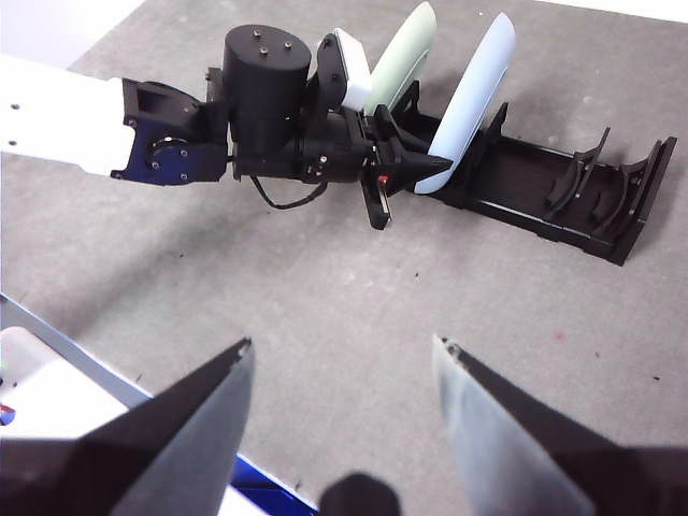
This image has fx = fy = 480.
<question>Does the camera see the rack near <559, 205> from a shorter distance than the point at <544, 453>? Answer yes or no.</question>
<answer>no</answer>
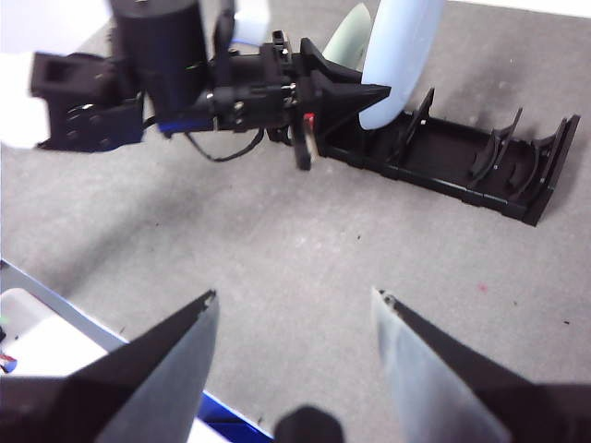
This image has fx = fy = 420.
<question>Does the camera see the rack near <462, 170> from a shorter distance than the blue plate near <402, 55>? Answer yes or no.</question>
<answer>no</answer>
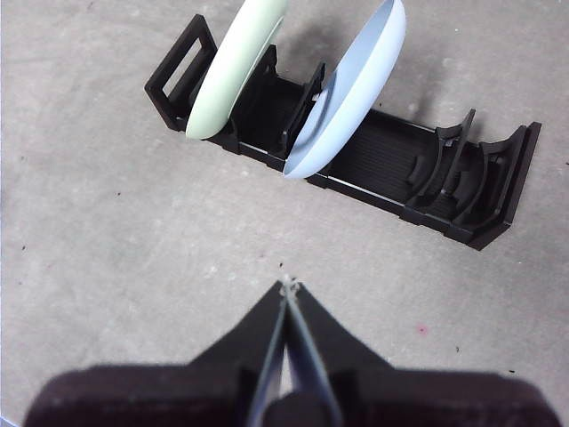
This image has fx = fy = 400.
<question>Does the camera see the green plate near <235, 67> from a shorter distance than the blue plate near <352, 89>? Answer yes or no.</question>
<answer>no</answer>
